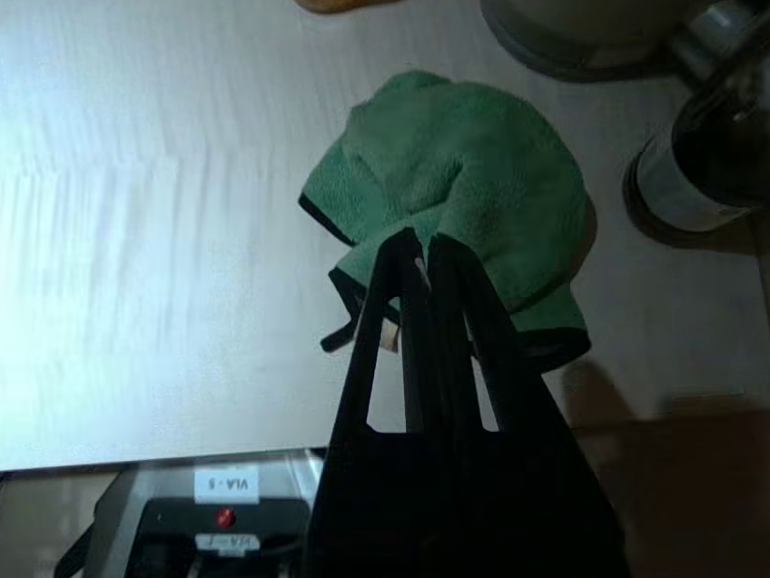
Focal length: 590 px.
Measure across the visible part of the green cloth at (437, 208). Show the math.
Physical size: about 17.0 cm
Edges: (309, 177), (579, 244)
Size in the image = sqrt((579 - 309)^2 + (244 - 177)^2) = 278 px
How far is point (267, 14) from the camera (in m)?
0.410
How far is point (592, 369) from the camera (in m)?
0.356
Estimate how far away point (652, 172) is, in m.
0.304
